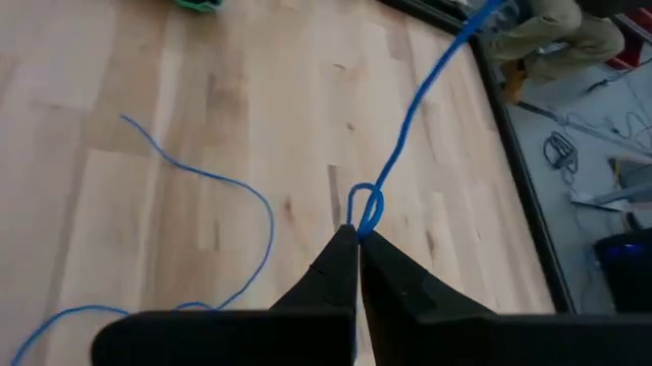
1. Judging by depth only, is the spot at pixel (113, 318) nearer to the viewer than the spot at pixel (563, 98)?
yep
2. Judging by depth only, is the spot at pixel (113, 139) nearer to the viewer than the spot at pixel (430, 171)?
yep
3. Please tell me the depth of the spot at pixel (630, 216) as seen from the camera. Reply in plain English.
Looking through the camera, the spot at pixel (630, 216) is about 8.3 ft away.
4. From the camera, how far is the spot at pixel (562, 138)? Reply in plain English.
The z-distance from the camera to the spot at pixel (562, 138) is 8.1 ft.
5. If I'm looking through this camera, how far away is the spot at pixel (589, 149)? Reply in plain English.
Seen from the camera, the spot at pixel (589, 149) lies at a depth of 8.6 ft.
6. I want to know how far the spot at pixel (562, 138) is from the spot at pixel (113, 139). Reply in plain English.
The Euclidean distance from the spot at pixel (562, 138) to the spot at pixel (113, 139) measures 9.7 ft.
